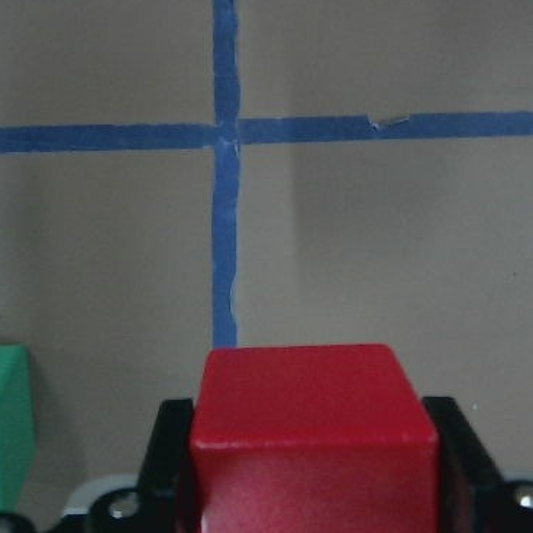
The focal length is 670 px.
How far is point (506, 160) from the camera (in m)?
0.27
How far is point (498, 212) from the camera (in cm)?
27.3
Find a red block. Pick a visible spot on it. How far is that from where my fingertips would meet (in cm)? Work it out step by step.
Where the fingertips would meet: at (305, 434), depth ≈ 16.0 cm
Red block: at (315, 443), depth ≈ 13.1 cm
Ahead = object depth - fingertip depth = 13.1 - 16.0 = -2.9 cm
Right of the fingertips ≈ 0.0 cm
Down from the fingertips ≈ -0.9 cm
Straight-line distance = sqrt(ahead^2 + right^2 + down^2) = sqrt((-2.9)^2 + 0.0^2 + (-0.9)^2) = 3.0 cm
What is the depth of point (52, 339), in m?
0.27
